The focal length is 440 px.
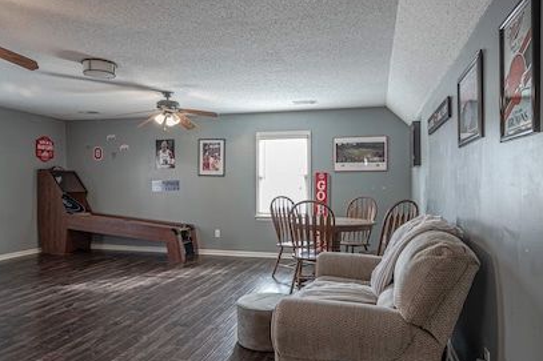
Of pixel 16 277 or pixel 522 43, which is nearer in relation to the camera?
pixel 522 43

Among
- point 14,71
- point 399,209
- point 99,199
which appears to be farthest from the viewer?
point 99,199

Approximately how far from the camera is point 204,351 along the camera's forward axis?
9.64ft

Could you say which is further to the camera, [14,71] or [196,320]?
[14,71]

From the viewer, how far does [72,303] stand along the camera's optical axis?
4.13 m

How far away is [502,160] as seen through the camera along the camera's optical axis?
73.3 inches

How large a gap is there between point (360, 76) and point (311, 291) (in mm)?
2798

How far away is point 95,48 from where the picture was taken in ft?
12.4

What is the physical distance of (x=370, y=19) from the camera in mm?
3122

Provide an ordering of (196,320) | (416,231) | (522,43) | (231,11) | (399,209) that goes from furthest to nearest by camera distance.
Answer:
1. (399,209)
2. (196,320)
3. (231,11)
4. (416,231)
5. (522,43)

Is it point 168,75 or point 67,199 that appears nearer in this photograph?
point 168,75

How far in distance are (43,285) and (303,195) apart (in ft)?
12.2

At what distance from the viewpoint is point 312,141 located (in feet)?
22.3

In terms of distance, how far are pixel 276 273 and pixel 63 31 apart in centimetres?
359

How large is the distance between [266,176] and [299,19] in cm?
402

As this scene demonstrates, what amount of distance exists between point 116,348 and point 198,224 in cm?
430

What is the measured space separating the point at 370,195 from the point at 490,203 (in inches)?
177

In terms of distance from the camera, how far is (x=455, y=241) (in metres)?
1.99

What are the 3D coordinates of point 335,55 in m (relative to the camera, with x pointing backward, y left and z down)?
(-3.95, -0.57, -1.10)

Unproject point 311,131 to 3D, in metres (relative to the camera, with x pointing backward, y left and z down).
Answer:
(-6.80, -0.61, -0.74)

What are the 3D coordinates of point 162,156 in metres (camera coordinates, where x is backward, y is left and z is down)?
(-7.46, 1.83, -0.39)

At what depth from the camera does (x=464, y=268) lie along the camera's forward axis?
1861 millimetres

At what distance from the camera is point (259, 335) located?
9.57ft
